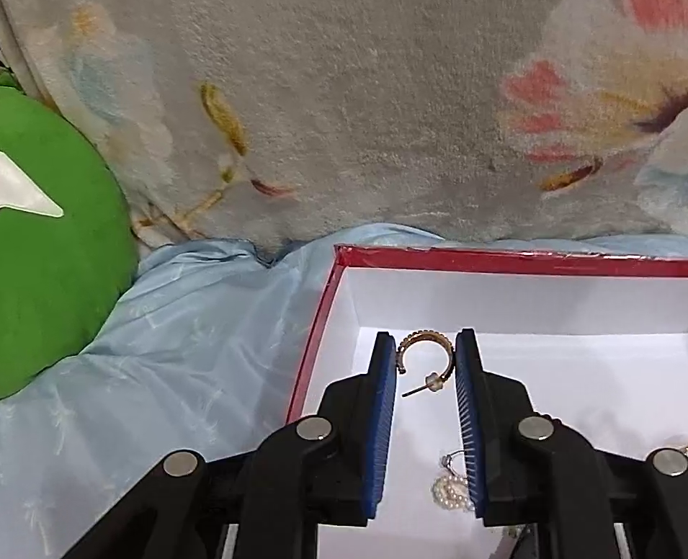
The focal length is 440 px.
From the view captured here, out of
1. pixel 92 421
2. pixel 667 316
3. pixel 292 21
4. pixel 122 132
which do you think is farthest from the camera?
pixel 122 132

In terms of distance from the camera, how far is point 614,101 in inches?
10.27

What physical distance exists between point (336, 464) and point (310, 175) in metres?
0.317

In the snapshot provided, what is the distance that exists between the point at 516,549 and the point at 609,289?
190mm

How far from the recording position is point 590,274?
0.270 metres

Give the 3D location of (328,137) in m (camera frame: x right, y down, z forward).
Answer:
(-0.014, -0.110, 0.337)

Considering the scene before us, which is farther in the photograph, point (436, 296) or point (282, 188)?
point (282, 188)

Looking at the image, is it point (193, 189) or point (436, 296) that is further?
point (193, 189)

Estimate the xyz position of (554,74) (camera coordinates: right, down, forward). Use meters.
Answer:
(0.141, -0.140, 0.256)

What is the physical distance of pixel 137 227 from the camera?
46.7 centimetres

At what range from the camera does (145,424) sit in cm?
32.3

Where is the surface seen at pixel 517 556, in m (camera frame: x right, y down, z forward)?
(0.086, 0.156, 0.196)

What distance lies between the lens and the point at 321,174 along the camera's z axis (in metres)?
0.368

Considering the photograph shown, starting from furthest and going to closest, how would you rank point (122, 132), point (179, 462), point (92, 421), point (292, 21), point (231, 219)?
1. point (231, 219)
2. point (122, 132)
3. point (92, 421)
4. point (292, 21)
5. point (179, 462)

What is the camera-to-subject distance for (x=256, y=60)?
0.945 ft

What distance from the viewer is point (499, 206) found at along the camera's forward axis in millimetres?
370

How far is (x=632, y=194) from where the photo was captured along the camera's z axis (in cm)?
33.6

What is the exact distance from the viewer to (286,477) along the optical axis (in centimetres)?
6.9

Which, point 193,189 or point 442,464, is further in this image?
point 193,189

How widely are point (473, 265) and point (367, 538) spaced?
0.636ft

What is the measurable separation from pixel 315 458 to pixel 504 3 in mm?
269

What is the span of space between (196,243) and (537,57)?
36.9cm

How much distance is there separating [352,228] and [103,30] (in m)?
0.288
